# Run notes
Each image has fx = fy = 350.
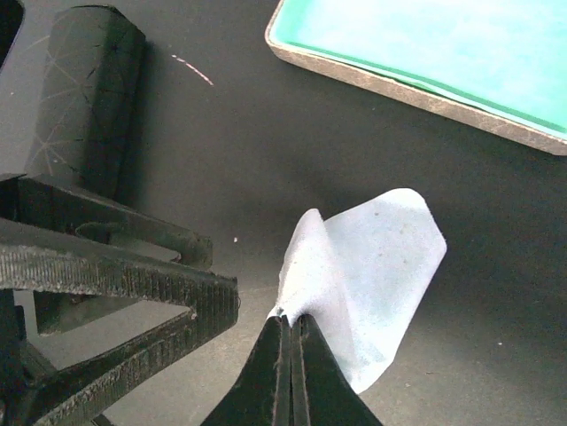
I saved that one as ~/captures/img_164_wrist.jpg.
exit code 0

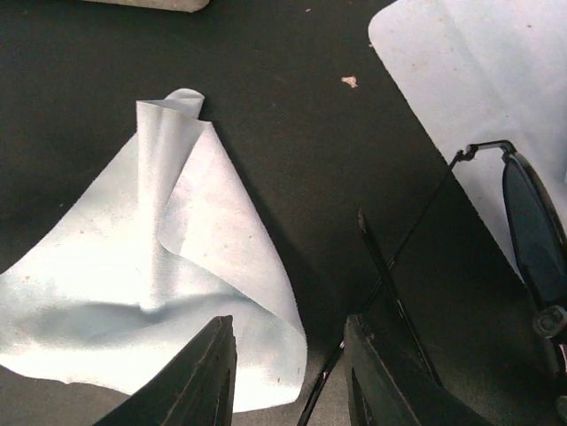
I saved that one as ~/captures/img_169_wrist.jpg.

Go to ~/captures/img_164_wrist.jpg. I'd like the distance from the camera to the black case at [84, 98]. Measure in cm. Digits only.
20.9
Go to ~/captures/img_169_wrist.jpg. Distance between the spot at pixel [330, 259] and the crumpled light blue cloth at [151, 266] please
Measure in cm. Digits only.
7.4
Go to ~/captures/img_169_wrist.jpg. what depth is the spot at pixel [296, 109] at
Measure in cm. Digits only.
14.5
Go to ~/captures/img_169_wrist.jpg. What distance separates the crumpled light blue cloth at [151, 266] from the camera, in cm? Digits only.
14.4
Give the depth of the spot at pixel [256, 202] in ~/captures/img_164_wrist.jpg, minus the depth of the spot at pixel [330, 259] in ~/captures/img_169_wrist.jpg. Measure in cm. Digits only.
5.8
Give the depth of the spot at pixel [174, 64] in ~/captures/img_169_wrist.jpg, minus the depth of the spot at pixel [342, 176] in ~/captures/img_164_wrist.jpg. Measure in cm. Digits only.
-3.0
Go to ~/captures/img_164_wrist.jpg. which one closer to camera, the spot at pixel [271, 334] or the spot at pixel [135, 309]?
spot at pixel [271, 334]
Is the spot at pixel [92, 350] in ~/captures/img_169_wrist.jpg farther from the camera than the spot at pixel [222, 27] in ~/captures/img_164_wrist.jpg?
No.
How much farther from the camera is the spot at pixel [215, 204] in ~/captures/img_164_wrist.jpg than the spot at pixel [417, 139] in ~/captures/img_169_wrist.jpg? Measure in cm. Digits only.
6.7
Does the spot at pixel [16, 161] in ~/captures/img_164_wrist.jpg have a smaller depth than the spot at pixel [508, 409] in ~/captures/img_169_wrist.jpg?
No.
